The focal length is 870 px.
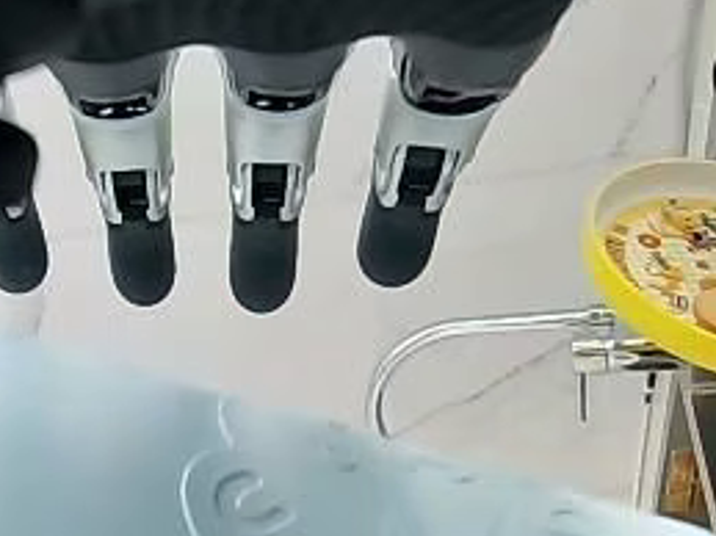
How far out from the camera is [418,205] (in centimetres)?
17.7

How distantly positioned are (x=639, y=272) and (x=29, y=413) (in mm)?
550

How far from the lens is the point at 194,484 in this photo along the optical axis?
0.428 feet

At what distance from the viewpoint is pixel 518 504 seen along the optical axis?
14.1 cm

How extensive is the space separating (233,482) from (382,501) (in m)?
0.02

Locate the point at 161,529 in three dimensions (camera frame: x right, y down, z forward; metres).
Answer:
(-0.029, 0.039, 0.126)

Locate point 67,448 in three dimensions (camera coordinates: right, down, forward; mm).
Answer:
(-47, 29, 135)

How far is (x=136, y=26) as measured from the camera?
3.48 inches

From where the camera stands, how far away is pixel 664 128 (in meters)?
0.94

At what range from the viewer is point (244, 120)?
0.15 metres

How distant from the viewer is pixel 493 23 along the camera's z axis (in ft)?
0.32

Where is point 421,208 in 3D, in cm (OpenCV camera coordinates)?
(1.2, -1.1, 17.9)

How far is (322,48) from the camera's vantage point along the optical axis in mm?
98

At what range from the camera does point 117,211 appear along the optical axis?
0.18 meters

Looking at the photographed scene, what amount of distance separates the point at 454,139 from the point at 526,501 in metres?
0.06
